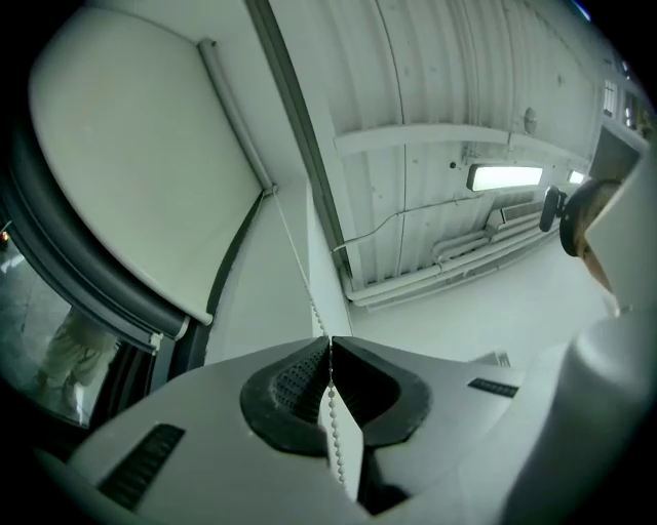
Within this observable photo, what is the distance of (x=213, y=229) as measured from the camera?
0.322 meters

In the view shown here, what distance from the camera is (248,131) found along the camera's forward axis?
495 millimetres

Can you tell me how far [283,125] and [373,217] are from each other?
3.166 feet

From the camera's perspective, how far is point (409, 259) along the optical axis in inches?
68.47

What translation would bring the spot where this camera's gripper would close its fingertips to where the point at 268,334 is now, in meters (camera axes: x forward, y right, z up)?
(0.122, -0.111, -0.066)

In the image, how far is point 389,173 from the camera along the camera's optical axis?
100.6 centimetres

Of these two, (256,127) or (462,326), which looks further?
(462,326)

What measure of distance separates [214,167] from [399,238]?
5.016 feet

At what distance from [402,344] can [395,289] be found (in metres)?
0.600

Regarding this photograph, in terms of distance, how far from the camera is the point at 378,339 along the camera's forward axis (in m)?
1.497

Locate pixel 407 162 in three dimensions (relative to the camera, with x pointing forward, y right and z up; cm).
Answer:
(94.8, 55.3, 73.2)

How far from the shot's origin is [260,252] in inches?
15.22

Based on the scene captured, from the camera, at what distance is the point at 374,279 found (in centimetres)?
195.1

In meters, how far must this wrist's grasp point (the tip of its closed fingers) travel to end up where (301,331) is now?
0.135

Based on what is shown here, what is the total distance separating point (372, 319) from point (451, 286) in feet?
3.449

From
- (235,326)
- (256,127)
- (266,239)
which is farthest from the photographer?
(256,127)

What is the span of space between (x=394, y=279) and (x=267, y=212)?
124.8cm

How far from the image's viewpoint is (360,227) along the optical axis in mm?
1337

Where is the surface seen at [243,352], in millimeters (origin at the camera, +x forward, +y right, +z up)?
(219, -146, -151)

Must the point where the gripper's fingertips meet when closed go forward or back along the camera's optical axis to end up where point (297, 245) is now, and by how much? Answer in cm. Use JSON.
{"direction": "forward", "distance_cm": 25.2}

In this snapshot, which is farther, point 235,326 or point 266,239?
point 266,239

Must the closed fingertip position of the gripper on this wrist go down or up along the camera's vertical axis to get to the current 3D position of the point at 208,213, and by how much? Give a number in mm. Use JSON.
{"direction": "up", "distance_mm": 174}

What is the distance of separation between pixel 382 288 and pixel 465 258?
37.83 inches

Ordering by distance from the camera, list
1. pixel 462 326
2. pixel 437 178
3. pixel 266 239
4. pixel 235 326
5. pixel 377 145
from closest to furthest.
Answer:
pixel 235 326 → pixel 266 239 → pixel 377 145 → pixel 437 178 → pixel 462 326

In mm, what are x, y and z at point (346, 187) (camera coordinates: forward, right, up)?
(864, 91, 450)

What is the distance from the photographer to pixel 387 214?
4.141ft

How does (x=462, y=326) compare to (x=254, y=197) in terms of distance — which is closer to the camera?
(x=254, y=197)
